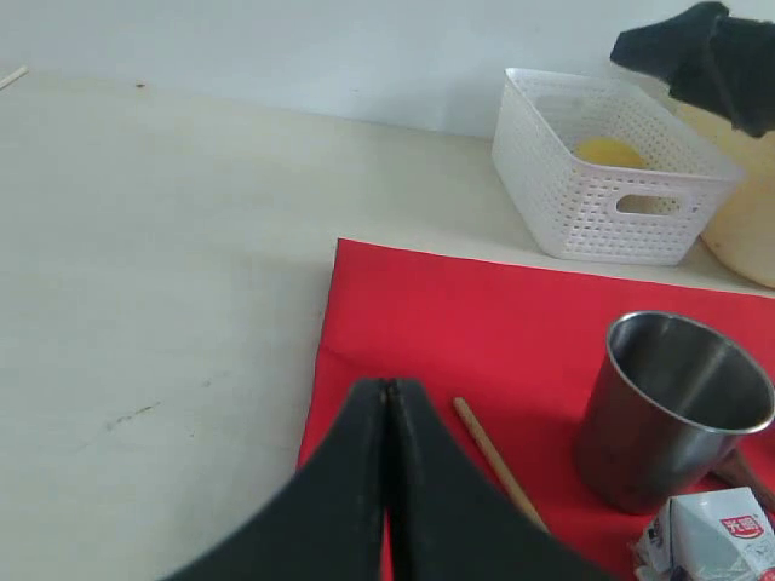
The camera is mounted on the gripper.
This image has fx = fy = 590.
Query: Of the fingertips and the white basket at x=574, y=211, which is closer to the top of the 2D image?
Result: The white basket at x=574, y=211
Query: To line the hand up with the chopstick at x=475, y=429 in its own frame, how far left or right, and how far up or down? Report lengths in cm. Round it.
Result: 5 centimetres to the right, 13 centimetres down
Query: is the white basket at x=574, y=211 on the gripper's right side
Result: Yes
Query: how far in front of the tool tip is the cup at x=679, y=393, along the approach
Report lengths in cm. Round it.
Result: 17 centimetres
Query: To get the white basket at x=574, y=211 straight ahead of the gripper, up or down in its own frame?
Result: Down
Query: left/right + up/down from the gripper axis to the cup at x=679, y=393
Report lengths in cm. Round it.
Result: 15 centimetres to the right, 10 centimetres down
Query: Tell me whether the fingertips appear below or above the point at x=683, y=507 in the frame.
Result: Above
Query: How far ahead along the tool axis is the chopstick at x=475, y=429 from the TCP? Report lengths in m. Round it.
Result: 0.17 metres
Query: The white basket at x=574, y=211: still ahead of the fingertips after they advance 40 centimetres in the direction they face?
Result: No
